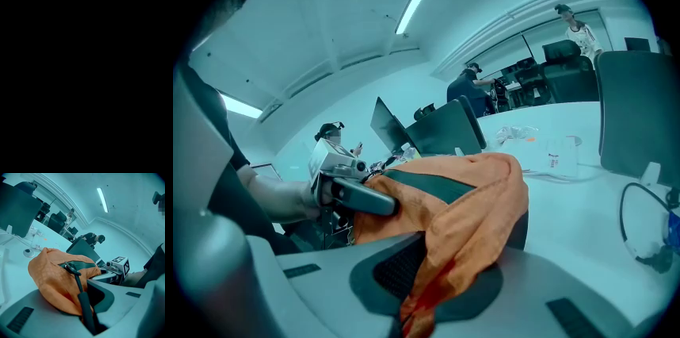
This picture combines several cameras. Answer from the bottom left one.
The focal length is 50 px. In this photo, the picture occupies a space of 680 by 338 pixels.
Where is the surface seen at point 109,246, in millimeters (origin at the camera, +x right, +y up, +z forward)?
(1294, 448, 2190)

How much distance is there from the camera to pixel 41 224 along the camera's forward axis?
0.538m

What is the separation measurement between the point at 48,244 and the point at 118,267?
0.522 metres

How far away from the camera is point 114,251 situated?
79.91 inches

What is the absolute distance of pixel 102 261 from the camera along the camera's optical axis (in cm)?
147.6

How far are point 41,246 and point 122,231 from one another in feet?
10.158

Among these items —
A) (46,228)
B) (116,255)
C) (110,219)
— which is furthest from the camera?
(110,219)

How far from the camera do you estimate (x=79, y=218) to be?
2.747 metres

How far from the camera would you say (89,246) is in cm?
57.0

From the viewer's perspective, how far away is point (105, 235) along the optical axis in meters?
2.378

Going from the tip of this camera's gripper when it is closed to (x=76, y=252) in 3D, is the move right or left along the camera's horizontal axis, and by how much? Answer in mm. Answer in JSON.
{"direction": "left", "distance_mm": 69}

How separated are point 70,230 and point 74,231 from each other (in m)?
0.345

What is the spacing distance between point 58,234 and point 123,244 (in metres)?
2.617

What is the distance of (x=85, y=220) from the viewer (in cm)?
278.3

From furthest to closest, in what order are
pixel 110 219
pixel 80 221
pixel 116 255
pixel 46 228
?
pixel 80 221
pixel 110 219
pixel 116 255
pixel 46 228

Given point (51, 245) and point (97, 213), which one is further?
point (97, 213)

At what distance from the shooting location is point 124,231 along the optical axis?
6.101 ft

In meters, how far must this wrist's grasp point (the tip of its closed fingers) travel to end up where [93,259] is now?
0.860

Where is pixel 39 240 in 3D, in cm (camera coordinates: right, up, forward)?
(-34.3, 11.7, 30.0)

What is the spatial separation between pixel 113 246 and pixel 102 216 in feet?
6.849

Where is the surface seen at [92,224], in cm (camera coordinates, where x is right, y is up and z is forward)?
(67.0, 210.2, 293.5)

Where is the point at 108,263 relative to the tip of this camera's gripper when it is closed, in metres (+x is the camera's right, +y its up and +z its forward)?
(0.116, 0.016, 0.103)

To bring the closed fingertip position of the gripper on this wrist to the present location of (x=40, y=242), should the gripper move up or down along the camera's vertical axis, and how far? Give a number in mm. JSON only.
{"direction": "up", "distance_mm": 158}

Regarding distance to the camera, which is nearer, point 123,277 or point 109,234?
point 123,277

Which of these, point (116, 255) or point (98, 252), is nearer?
point (116, 255)

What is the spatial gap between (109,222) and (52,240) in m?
3.097

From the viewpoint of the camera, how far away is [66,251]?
1.695 feet
